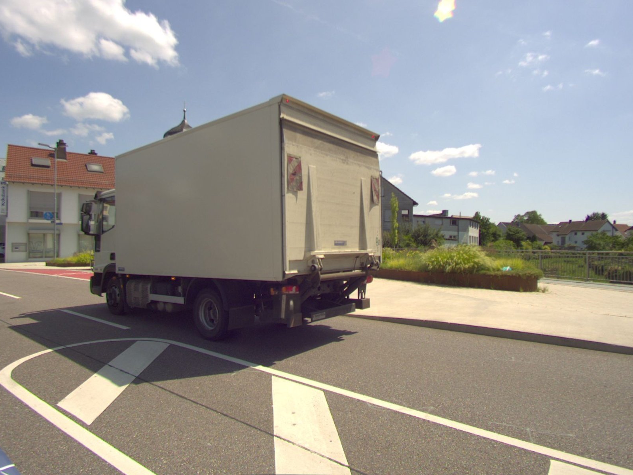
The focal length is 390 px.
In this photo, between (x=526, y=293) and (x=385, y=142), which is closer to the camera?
(x=385, y=142)

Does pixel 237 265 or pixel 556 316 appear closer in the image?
pixel 237 265

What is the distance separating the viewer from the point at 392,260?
520 cm

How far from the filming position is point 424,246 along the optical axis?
6.03m

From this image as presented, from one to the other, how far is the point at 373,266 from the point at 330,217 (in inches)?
31.1

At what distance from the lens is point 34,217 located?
2919 cm

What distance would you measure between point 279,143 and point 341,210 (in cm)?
112

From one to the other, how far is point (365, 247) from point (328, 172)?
3.06ft

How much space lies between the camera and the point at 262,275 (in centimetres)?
481

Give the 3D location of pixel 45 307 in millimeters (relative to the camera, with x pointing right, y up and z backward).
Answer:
(-6118, -1537, -8504)

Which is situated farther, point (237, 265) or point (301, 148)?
point (237, 265)

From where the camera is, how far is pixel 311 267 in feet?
14.3

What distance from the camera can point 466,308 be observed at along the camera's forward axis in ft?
25.6

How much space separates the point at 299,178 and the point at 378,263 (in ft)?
4.46

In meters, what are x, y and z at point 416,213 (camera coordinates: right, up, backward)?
(1.45, 0.34, -5.87)

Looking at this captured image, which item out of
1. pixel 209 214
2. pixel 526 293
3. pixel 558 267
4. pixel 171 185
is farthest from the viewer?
pixel 558 267

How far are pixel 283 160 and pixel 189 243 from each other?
2.08 m

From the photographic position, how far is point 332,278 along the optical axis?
4.20 m

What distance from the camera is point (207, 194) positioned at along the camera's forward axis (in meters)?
5.44

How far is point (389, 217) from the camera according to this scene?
17.0 feet

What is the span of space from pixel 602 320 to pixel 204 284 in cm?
645

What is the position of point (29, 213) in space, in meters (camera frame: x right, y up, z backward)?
(-22.03, 1.79, -28.77)

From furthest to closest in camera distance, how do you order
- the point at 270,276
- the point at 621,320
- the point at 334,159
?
the point at 621,320 → the point at 270,276 → the point at 334,159
